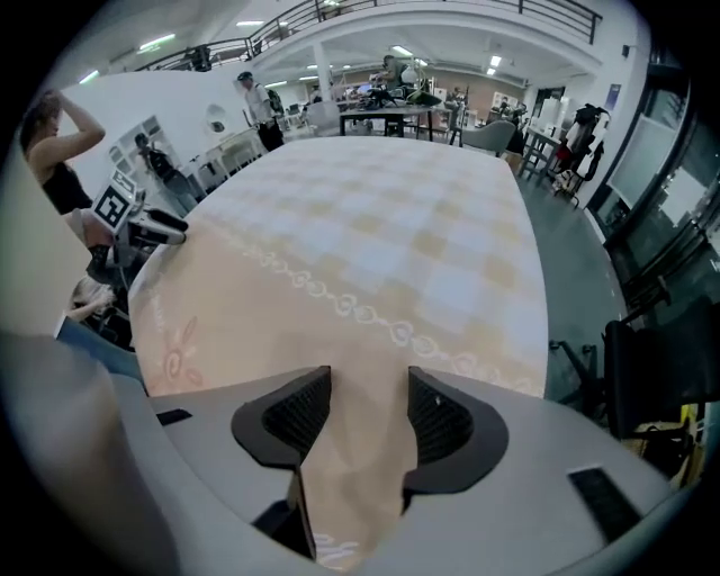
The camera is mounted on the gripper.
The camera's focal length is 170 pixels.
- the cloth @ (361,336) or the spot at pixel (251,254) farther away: The spot at pixel (251,254).
